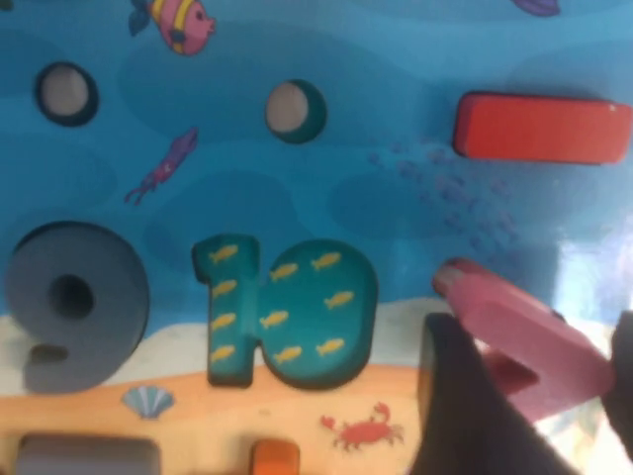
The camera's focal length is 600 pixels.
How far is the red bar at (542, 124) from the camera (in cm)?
12.0
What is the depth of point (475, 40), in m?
0.120
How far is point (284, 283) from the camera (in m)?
0.138
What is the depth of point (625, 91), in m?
0.121
